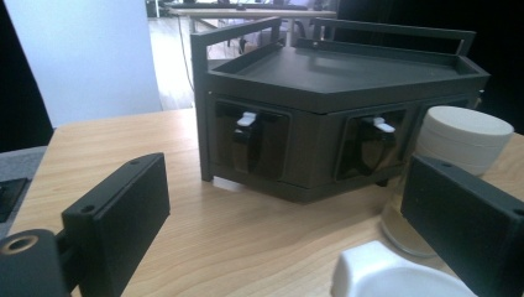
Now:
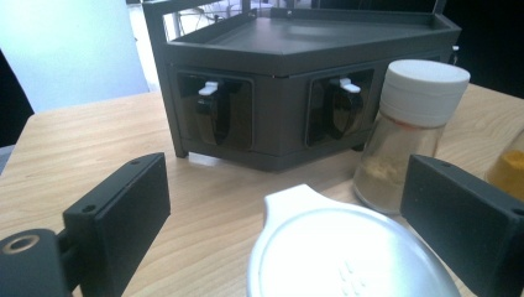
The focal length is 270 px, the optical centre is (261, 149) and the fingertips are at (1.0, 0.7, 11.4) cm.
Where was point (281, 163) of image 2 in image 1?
[309, 195]
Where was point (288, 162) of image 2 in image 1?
[315, 194]
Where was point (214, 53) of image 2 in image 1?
[254, 86]
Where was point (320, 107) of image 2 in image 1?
[352, 143]
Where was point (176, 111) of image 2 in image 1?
[208, 137]
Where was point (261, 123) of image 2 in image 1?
[294, 155]
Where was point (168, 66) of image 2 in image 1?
[206, 93]
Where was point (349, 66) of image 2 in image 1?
[382, 105]
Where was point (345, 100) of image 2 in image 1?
[377, 138]
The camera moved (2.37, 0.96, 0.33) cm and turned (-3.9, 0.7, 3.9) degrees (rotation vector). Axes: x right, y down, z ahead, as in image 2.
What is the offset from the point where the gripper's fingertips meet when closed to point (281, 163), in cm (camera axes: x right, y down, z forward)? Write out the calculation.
In image 1: (309, 195)
Lens distortion: small
Without the rotation = (309, 195) rotated by (3.9, -0.7, -3.9) degrees = (308, 173)
Shift in x = 308 − 281 = 27 px
Pixels from centre = 308 − 261 = 47 px
Depth = (focal length × move right − pixels from centre × move ahead) ÷ shift = (270 × 2.37 − 47 × 0.33) ÷ 27 = (639.9 − 15.51) ÷ 27 = 624.39 ÷ 27 = 23.1 cm
Right of the camera = (x − centre x) × depth ÷ focal length = (281 − 261) × 23.1 ÷ 270 = 1.7 cm
Down from the camera = (y − centre y) × depth ÷ focal length = (163 − 149) × 23.1 ÷ 270 = 1.2 cm
From the fingertips = (right, down, depth) − fingertips = (1.7, 1.2, 23.1) − (1.0, 0.7, 11.4) = (0.7, 0.5, 11.7) cm
Between the fingers? no
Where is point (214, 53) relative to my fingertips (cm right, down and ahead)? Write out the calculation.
In image 1: (254, 86)
Lens distortion: small
Without the rotation = (254, 86) rotated by (3.9, -0.7, -3.9) degrees = (246, 67)
Shift in x = 246 − 214 = 32 px
Pixels from centre = 246 − 261 = -15 px
Depth = (focal length × move right − pixels from centre × move ahead) ÷ shift = (270 × 2.37 − (-15) × 0.33) ÷ 32 = (639.9 − (-4.95)) ÷ 32 = 644.85 ÷ 32 = 20.2 cm
Right of the camera = (x − centre x) × depth ÷ focal length = (214 − 261) × 20.2 ÷ 270 = -3.5 cm
Down from the camera = (y − centre y) × depth ÷ focal length = (53 − 149) × 20.2 ÷ 270 = -7.2 cm
From the fingertips = (right, down, depth) − fingertips = (-3.5, -7.2, 20.2) − (1.0, 0.7, 11.4) = (-4.5, -7.9, 8.8) cm
Between the fingers? no
